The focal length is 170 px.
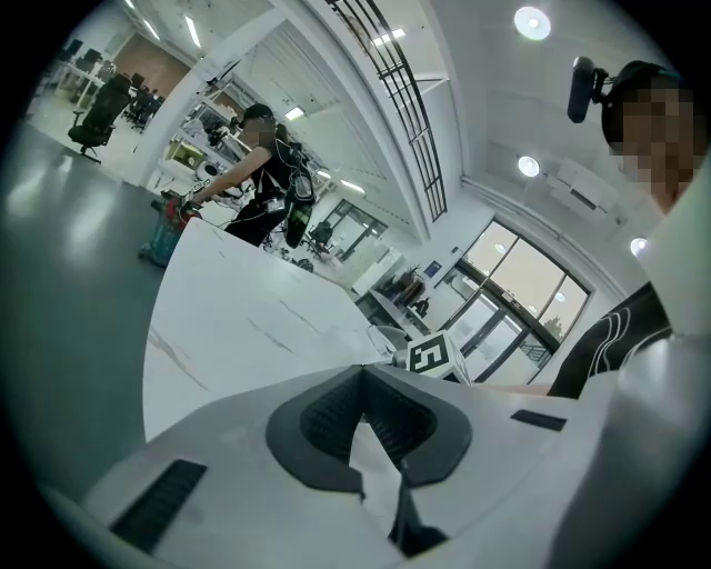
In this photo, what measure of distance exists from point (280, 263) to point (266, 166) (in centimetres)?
78.5

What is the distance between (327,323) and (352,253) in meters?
4.902

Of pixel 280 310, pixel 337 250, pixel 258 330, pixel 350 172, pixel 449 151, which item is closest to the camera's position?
pixel 258 330

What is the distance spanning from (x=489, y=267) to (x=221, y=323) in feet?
16.637

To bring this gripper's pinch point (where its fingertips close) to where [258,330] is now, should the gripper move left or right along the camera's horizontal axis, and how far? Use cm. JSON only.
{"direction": "left", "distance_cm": 18.2}

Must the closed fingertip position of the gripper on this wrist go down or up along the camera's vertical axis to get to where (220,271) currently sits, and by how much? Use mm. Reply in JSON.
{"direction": "up", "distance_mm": 78}

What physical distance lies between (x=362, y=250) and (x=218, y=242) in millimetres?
4763

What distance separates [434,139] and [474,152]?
5.485 ft

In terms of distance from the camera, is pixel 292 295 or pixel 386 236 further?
pixel 386 236

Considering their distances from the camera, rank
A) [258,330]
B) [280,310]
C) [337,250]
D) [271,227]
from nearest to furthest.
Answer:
[258,330]
[280,310]
[271,227]
[337,250]

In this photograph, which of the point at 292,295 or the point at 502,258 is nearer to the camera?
the point at 292,295

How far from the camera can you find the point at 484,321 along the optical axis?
3498mm

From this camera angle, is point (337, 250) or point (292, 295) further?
point (337, 250)

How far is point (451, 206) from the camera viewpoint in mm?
4395

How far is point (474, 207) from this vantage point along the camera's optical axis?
4.066m

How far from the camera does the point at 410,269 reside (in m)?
4.168

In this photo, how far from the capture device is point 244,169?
71.7cm

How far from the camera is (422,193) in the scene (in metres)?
3.238

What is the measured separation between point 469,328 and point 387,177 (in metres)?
3.940

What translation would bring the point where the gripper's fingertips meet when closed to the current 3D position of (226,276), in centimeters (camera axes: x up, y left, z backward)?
(6.9, 27.7, -17.9)

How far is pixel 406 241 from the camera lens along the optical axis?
480.8 centimetres

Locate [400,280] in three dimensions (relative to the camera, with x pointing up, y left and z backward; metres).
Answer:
(0.084, -1.015, -4.062)

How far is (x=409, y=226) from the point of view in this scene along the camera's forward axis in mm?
4632

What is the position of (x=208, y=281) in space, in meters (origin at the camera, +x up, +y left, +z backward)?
(0.004, 0.269, -0.241)

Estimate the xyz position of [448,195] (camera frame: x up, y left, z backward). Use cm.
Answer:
(249.6, -249.1, -407.3)

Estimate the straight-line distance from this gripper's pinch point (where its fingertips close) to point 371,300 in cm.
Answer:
148.0

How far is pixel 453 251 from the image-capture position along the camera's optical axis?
13.466 ft
